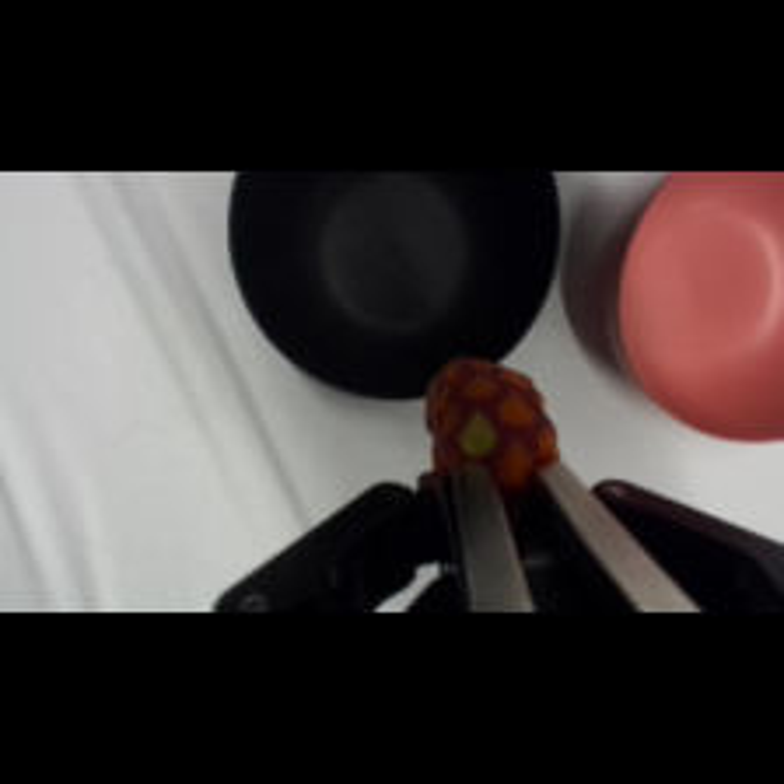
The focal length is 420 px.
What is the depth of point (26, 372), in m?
0.298
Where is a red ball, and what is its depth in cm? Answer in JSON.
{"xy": [491, 425], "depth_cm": 11.6}
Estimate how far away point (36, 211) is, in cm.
27.9
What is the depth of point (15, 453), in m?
0.308
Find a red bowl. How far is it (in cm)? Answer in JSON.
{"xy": [708, 299], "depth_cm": 28.7}
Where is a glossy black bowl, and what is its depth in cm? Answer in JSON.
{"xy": [393, 278], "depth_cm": 28.4}
